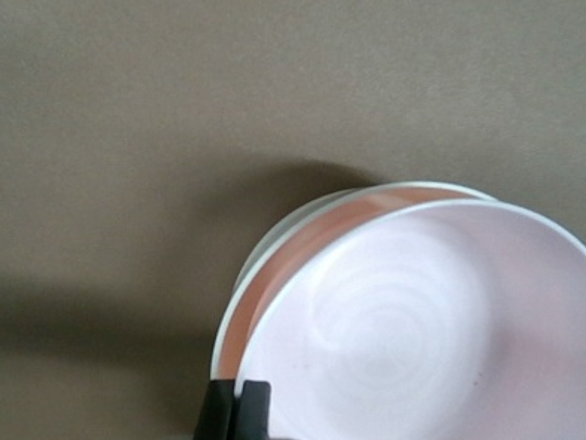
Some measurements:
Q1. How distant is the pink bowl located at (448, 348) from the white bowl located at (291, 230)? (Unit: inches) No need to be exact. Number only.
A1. 3

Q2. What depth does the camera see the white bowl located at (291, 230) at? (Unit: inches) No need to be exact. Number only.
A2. 7

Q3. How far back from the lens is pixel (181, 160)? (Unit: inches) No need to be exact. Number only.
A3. 8

